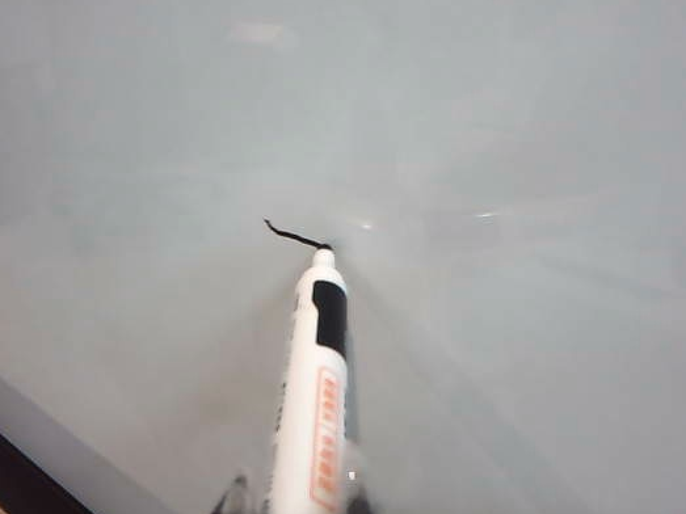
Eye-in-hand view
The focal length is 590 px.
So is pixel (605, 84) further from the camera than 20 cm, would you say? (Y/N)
N.
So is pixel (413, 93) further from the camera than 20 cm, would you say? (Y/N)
N.
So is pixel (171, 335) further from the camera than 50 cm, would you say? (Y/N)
N.
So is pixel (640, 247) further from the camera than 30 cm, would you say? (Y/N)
N.
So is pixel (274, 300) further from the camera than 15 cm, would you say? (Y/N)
Y.
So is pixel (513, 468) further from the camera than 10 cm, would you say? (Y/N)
Y.
